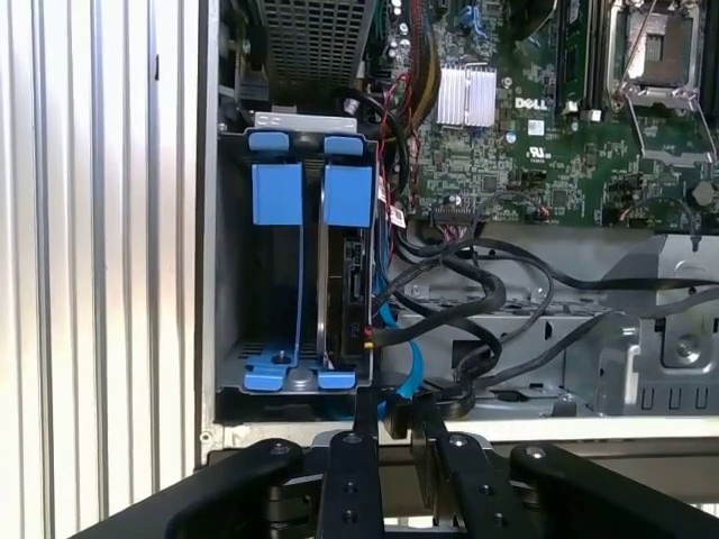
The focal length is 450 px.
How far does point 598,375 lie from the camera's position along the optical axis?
0.780ft

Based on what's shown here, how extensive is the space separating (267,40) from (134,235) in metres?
0.183

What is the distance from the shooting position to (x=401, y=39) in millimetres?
323

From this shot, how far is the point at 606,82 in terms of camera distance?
13.62 inches

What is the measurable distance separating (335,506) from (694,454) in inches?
8.35

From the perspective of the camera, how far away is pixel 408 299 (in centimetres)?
25.7

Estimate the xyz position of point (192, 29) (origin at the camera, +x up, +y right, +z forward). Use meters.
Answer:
(0.184, -0.124, 0.329)

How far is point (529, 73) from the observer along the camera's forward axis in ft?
1.115

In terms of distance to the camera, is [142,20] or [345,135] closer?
[345,135]

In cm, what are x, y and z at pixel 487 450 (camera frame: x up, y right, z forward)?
(-4.5, 3.3, 11.3)

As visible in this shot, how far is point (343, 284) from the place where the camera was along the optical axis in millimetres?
203

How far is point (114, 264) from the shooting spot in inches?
12.90

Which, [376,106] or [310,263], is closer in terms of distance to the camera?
[310,263]

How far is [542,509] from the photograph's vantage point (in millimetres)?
98

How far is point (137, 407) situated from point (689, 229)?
46.4 centimetres

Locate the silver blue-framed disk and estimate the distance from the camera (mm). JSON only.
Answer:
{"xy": [349, 281], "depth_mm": 203}

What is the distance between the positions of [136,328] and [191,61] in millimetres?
204
